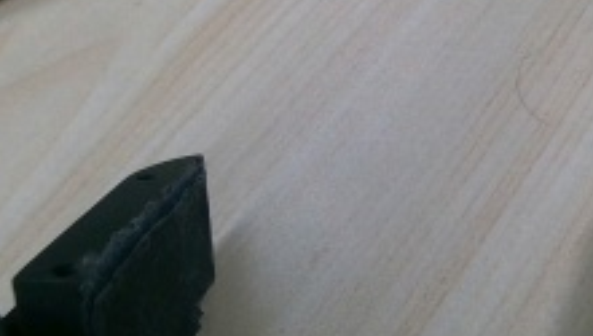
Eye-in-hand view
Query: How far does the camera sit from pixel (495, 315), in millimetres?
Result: 97 mm from the camera.
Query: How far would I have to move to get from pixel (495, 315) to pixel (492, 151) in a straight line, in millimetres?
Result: About 32 mm, straight-line.
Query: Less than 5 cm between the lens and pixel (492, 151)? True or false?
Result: false
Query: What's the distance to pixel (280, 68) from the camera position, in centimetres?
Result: Pixel (280, 68) sits about 12.6 cm away.
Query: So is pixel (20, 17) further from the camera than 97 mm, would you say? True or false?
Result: true
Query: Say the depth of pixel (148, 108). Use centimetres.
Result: 12.5 cm, roughly.
